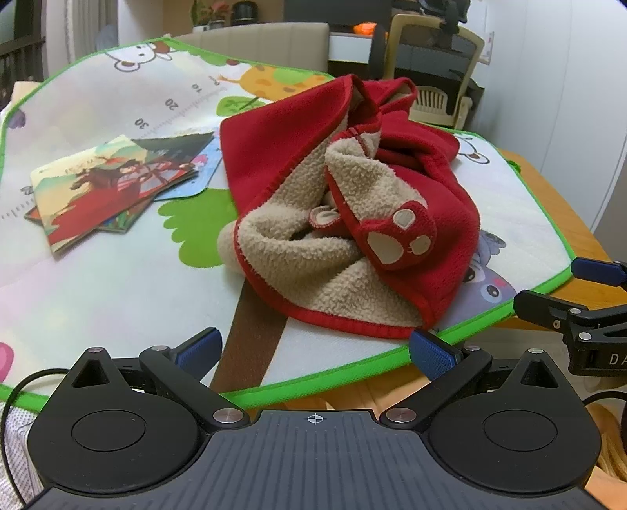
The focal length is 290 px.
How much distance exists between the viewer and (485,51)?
1.182 meters

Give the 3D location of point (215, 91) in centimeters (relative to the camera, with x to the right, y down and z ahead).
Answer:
(-26.8, -45.5, 66.8)

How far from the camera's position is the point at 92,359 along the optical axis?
0.241 feet

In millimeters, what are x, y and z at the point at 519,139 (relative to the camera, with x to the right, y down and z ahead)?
(920, -546, 1014)

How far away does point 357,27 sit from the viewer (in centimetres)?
134.8

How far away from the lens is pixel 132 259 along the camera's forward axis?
23.0 cm

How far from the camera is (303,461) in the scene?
0.156 feet

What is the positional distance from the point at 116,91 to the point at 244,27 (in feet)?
3.888

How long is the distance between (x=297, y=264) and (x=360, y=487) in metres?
0.150

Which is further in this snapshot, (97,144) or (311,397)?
(97,144)

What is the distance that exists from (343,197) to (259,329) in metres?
0.105

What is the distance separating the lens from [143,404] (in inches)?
2.29

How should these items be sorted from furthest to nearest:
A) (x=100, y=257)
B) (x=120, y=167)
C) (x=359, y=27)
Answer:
(x=359, y=27), (x=120, y=167), (x=100, y=257)

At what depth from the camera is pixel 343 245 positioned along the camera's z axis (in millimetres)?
195

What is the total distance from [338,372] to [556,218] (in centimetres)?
41.7

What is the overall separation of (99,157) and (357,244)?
46.7 centimetres

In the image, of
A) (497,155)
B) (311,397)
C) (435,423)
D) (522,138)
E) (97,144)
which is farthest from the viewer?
(522,138)

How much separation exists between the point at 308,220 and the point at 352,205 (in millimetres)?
34

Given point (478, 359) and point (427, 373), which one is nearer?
point (478, 359)

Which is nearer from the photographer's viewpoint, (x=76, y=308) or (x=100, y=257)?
(x=76, y=308)

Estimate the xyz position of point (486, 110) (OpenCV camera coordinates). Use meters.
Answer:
(0.982, -0.863, 1.329)

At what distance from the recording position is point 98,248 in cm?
23.7

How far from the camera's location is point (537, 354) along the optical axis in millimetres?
77
